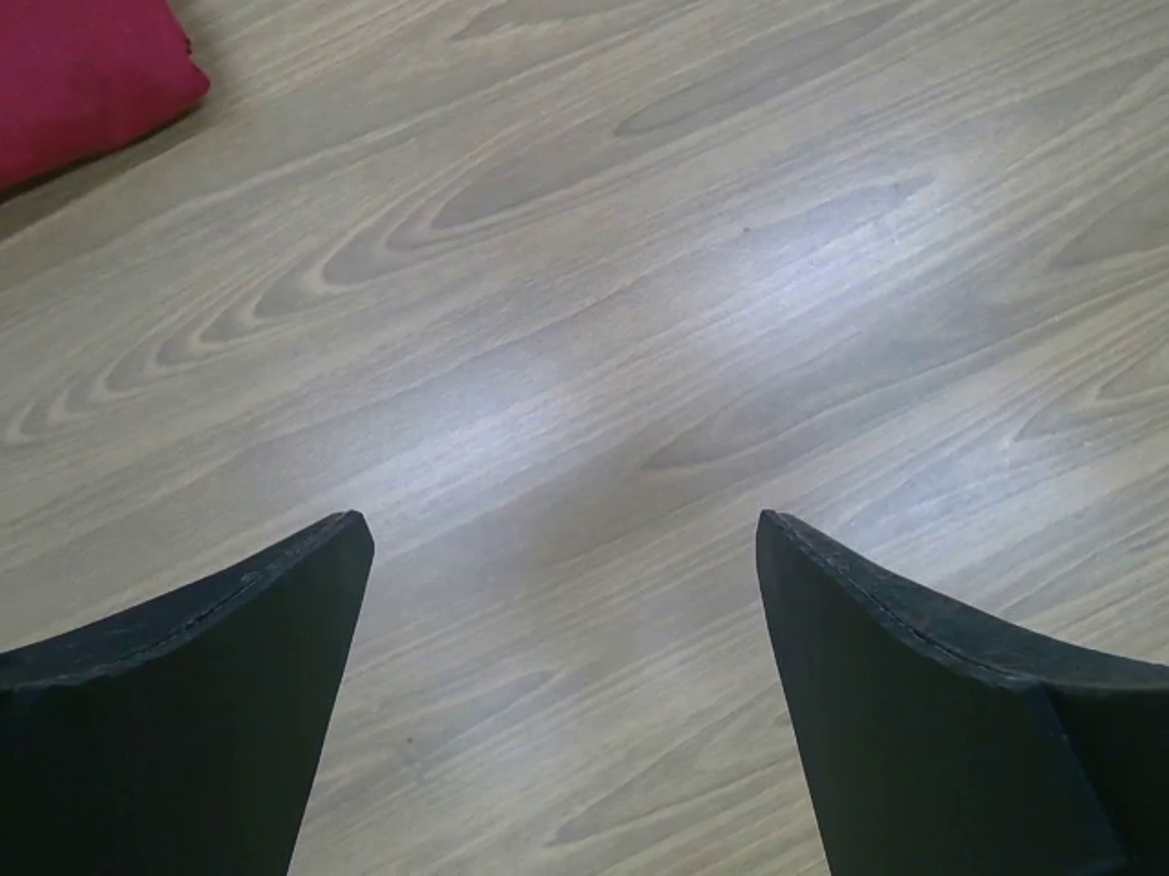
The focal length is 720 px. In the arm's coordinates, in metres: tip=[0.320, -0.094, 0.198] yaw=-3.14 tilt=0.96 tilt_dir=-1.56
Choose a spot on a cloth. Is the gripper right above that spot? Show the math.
Cloth: pixel (95, 72)
Where the gripper would land: (579, 509)
Gap right in the picture: about -0.197 m
Gap up in the picture: about 0.179 m
Picture right, in the arm's axes = (cos(yaw), sin(yaw)) = (cos(-3.14), sin(-3.14)) = (-1.000, -0.002)
Picture up, in the arm's axes = (-sin(yaw), cos(yaw)) = (0.002, -1.000)
Move = gap right * picture right + gap up * picture up = -0.197 * (-1.000, -0.002) + 0.179 * (0.002, -1.000) = (0.197, -0.179) m
New position = tip + move = (0.320, -0.094) + (0.197, -0.179) = (0.517, -0.273) m
Length of the move = sqrt(0.197^2 + (-0.179)^2) = 0.266 m
Lined up (within 0.02 m)? 0.266 >= 0.02, so no
